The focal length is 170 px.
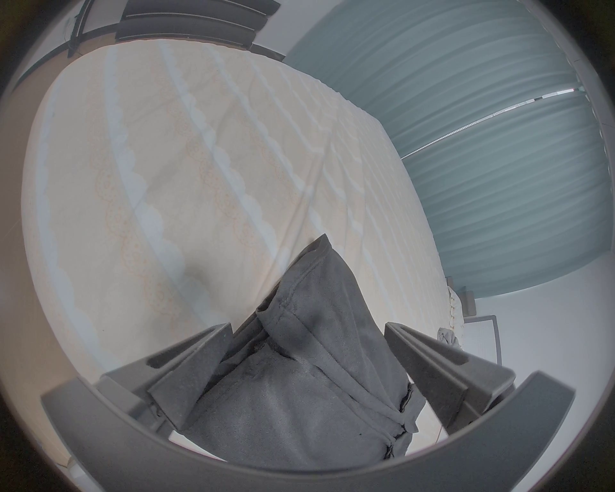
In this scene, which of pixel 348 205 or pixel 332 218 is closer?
pixel 332 218

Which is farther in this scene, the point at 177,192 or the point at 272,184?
the point at 272,184

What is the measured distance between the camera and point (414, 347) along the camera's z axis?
6.2cm

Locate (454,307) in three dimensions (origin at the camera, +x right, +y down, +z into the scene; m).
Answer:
(1.218, 0.498, 1.036)

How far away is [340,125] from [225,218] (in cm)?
38.5

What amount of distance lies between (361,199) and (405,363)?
27.2 centimetres

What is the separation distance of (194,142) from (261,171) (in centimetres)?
6.6

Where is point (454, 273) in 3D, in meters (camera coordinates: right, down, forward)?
(1.575, 0.288, 1.396)

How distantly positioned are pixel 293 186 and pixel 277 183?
0.88 inches

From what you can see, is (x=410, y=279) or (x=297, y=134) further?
(x=410, y=279)

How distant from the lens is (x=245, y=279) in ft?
0.39

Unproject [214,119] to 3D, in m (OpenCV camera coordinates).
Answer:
(-0.089, -0.124, 0.125)

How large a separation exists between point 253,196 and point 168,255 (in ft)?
0.27

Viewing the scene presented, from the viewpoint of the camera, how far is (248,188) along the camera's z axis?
5.40 inches

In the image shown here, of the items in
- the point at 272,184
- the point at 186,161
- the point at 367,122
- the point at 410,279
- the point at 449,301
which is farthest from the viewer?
the point at 449,301

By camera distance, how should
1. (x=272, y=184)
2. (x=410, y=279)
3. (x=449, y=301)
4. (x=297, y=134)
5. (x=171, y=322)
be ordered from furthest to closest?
(x=449, y=301) > (x=410, y=279) > (x=297, y=134) > (x=272, y=184) > (x=171, y=322)

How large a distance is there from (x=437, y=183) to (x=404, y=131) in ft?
1.69

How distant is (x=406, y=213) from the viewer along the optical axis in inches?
21.46

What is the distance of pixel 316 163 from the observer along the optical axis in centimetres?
22.0

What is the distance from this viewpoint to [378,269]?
27.8 centimetres

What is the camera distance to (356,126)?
18.00 inches

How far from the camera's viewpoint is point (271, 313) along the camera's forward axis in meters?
0.12

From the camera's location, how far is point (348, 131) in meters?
0.37
